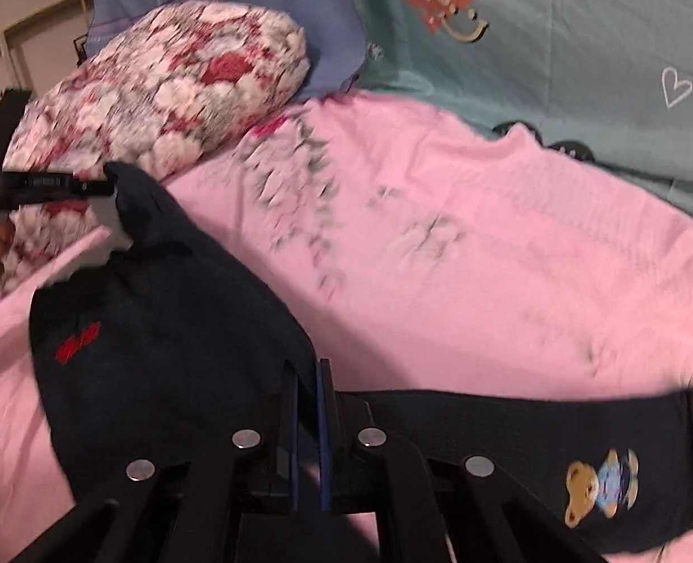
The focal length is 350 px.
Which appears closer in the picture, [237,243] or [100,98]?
[237,243]

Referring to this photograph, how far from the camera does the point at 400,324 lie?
265 millimetres

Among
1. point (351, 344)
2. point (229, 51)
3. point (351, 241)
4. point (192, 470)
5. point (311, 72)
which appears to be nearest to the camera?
point (192, 470)

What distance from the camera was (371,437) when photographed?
7.9cm

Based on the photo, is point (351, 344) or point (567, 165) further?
point (567, 165)

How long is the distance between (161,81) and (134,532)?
54.0 cm

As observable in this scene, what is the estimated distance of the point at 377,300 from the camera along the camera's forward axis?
280mm

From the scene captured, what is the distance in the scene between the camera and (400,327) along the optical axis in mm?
263

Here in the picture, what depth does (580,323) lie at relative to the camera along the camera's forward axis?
0.242 metres

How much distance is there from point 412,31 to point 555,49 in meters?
0.238

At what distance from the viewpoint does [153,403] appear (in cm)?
21.6

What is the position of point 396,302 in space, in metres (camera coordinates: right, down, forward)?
(0.040, 0.016, 0.277)

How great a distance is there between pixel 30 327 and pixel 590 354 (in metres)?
0.534

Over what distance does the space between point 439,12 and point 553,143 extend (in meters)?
0.241

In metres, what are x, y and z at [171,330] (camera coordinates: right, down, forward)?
(-0.140, 0.040, 0.252)

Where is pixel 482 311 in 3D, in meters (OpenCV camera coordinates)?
(0.109, 0.024, 0.262)

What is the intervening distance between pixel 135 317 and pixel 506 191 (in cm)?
38.7

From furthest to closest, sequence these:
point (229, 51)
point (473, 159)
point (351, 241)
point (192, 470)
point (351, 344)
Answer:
point (229, 51) → point (473, 159) → point (351, 241) → point (351, 344) → point (192, 470)

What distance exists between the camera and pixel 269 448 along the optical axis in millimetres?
76

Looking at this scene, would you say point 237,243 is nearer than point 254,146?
Yes

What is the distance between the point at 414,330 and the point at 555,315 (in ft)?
0.407

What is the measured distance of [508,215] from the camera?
31.4 cm

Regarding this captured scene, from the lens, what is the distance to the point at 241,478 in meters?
0.066
